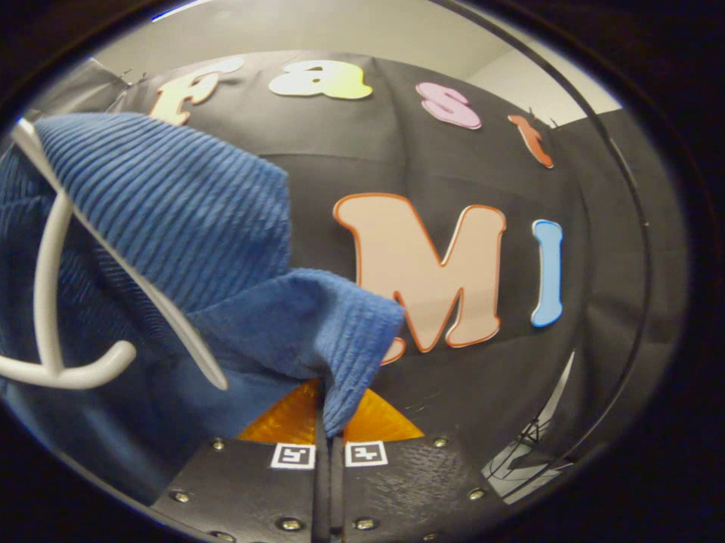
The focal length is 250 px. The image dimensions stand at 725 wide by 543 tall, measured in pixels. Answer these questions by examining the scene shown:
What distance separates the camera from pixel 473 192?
16.57 inches

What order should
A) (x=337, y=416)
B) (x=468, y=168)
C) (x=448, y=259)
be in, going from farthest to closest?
(x=468, y=168) > (x=448, y=259) > (x=337, y=416)

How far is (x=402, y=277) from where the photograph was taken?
1.150 ft

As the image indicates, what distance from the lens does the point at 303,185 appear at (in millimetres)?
334

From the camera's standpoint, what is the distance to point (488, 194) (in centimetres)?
43.5

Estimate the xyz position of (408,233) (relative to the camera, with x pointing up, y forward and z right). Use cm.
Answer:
(6.5, 35.6, 7.0)

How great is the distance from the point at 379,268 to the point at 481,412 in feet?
1.426

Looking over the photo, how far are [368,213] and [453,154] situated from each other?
0.281 meters

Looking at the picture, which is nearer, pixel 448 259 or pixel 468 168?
pixel 448 259

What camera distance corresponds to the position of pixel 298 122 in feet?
1.176

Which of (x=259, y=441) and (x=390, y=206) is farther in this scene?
(x=390, y=206)

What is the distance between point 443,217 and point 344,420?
377 mm

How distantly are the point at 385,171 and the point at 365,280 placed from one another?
0.690ft

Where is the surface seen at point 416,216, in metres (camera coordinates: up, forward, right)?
(0.096, 0.362, 0.086)

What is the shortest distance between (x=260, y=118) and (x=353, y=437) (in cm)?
52.8

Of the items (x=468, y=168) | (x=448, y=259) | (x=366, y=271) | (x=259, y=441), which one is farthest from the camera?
(x=468, y=168)

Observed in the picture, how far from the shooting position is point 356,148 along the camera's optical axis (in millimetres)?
369

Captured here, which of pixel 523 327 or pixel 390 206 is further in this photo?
pixel 523 327

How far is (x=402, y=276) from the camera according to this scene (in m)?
0.350

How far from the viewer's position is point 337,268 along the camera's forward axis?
1.094ft

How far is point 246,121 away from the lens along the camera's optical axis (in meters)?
0.336

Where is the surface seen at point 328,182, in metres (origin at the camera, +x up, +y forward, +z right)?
(0.154, 0.344, -0.049)

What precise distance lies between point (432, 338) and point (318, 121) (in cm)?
48.3
